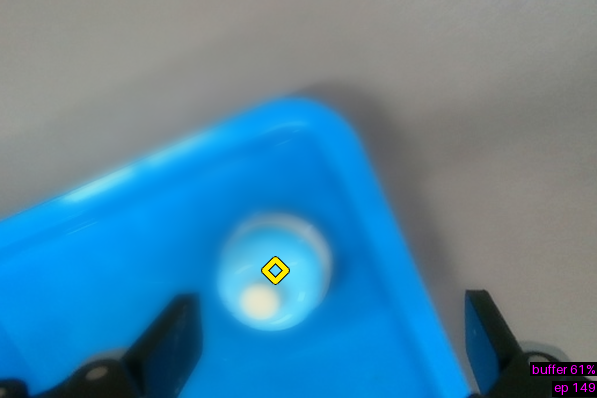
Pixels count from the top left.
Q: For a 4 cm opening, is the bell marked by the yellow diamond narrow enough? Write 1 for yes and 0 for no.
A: 0
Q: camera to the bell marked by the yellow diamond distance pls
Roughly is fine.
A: 23 cm
